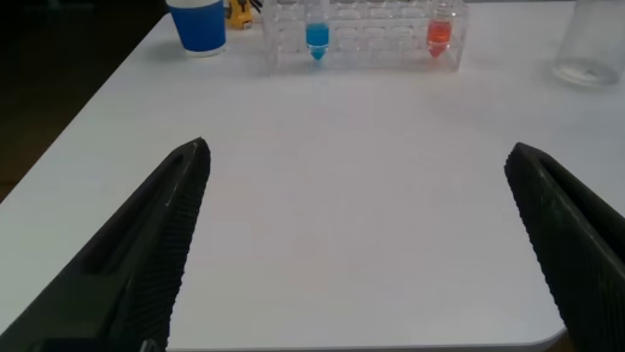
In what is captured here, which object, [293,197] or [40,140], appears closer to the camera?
[293,197]

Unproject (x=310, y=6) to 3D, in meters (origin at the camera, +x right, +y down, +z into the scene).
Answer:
(-0.002, -0.197, 0.449)

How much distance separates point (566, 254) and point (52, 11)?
3.66m

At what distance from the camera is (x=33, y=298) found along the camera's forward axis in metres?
0.26

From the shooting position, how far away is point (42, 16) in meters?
2.82

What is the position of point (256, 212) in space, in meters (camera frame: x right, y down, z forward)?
(-0.044, 0.029, 0.309)

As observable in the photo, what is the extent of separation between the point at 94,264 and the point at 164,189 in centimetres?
2.3

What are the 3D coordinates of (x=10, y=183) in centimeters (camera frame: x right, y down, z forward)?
(-116.1, 3.0, 151.3)

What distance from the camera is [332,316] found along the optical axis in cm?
24.0

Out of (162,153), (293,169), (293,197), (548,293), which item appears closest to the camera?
(548,293)

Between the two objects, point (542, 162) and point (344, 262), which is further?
point (344, 262)

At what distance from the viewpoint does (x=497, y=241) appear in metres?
0.28

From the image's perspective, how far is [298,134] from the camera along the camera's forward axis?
0.39 m

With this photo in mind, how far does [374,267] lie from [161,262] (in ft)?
0.67

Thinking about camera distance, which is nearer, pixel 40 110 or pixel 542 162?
pixel 542 162

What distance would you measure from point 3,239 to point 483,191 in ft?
1.23

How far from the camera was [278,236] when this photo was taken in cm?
29.0

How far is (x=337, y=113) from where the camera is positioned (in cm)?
40.9

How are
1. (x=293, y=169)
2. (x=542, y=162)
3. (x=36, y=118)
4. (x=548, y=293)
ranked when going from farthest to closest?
1. (x=36, y=118)
2. (x=293, y=169)
3. (x=548, y=293)
4. (x=542, y=162)

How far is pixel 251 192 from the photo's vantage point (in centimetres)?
32.6

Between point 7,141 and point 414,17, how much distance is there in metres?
1.93

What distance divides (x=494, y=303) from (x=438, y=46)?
1.068ft

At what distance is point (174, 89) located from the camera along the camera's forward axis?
460 mm
